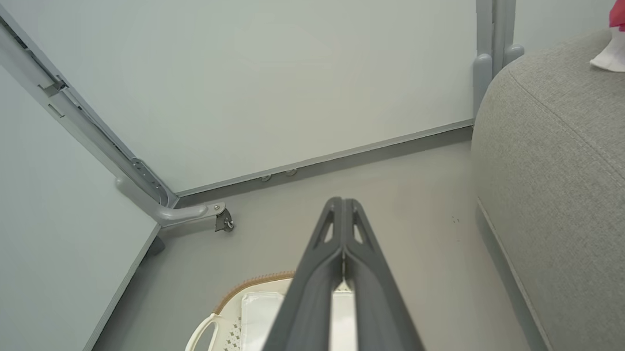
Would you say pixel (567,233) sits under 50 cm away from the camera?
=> yes
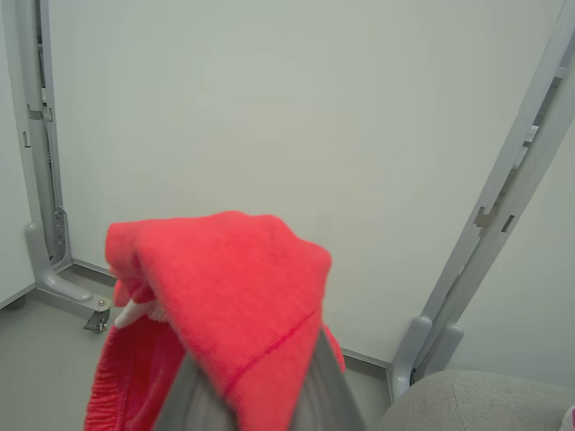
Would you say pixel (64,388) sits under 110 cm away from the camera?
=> yes
